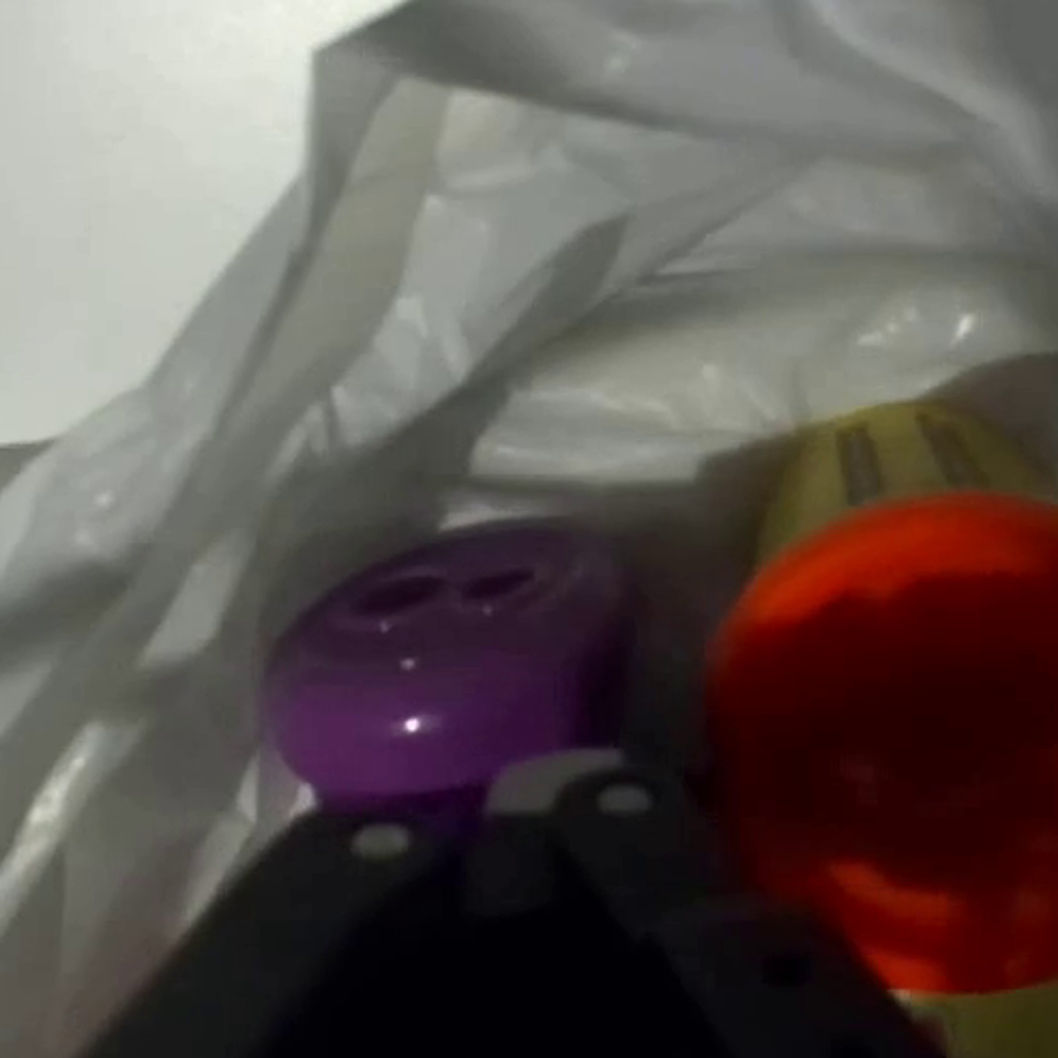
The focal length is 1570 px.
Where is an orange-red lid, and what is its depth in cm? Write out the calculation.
Location: (956, 681)
Opposite edges: (953, 495), (977, 990)
Apparent span = √((977 - 953)² + (990 - 495)²) = 496 px
Actual span ≈ 4.7 cm
Depth = focal length · actual span / apparent span = 1570 · 4.7 / 496 = 14.9 cm
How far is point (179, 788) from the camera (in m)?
0.196
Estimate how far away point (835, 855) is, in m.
0.148
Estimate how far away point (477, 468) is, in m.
0.194
